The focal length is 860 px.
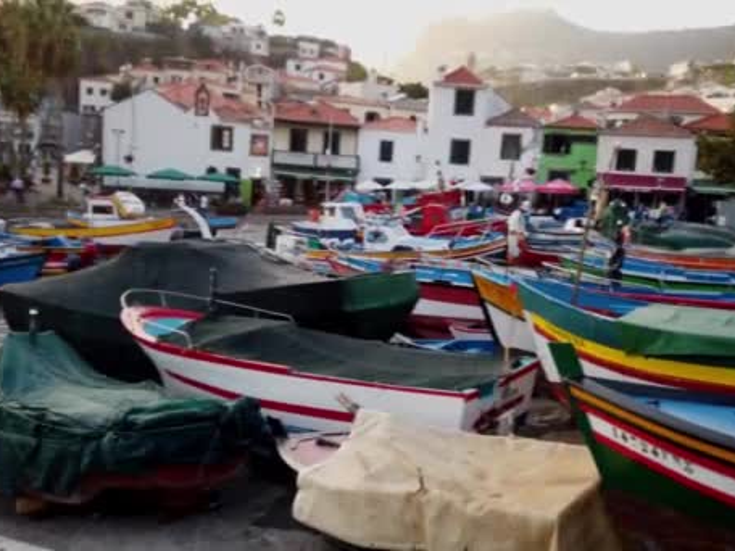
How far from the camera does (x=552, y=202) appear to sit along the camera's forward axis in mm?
45850

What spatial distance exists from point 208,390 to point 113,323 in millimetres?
2724

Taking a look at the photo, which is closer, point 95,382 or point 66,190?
point 95,382

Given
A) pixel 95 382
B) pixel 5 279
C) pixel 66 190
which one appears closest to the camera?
pixel 95 382

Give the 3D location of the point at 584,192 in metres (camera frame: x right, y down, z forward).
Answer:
(11.69, -4.48, 46.61)

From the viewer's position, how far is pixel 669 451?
22.9 ft

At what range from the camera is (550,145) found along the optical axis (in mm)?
48226

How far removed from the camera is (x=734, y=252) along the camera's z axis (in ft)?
63.1

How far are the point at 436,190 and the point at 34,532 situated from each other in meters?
37.1

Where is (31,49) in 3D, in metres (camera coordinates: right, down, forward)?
(-15.41, -10.39, 39.54)

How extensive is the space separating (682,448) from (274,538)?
12.5 ft

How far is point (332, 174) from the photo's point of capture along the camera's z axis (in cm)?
5199

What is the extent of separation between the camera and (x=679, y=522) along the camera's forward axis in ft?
24.0

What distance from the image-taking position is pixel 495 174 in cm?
4934

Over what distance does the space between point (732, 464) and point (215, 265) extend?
28.9 feet

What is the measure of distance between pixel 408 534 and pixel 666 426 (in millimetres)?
2258

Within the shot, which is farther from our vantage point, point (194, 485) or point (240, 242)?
point (240, 242)

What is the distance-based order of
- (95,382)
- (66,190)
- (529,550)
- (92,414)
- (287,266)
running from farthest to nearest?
(66,190) > (287,266) > (95,382) > (92,414) > (529,550)

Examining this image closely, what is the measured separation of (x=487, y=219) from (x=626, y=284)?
46.6 ft

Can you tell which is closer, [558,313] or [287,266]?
[558,313]

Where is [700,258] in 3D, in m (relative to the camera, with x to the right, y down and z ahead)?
(7.01, -0.36, 18.21)

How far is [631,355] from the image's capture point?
9.41 meters

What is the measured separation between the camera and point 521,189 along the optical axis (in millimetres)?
42716
